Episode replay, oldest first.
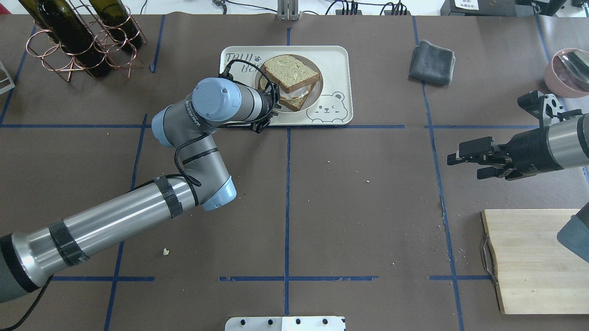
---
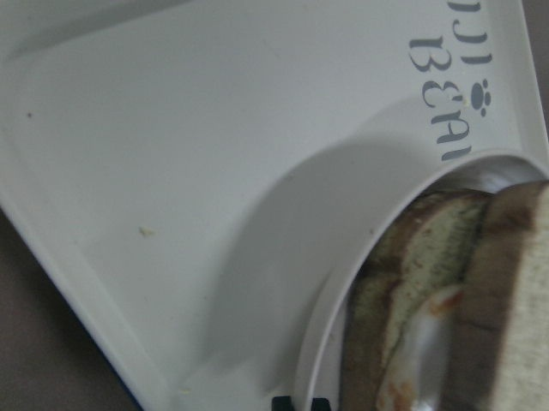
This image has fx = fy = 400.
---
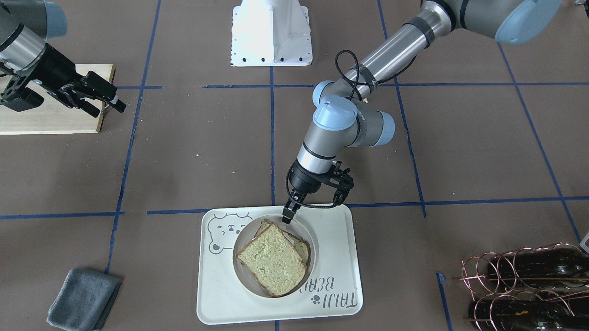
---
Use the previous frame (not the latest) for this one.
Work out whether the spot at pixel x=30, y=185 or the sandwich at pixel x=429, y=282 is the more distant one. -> Looks like the sandwich at pixel x=429, y=282.
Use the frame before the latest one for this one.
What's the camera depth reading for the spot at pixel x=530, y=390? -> Estimated at 13.2 cm.
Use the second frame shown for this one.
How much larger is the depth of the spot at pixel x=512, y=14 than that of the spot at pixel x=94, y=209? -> Depth difference is 10.9 cm.
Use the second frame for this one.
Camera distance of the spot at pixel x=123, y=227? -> Somewhere near 12.9 cm.
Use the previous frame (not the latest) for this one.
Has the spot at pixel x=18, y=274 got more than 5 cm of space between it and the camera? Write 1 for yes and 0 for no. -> 1
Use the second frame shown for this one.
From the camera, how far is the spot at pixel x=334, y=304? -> It's 15.2 cm away.
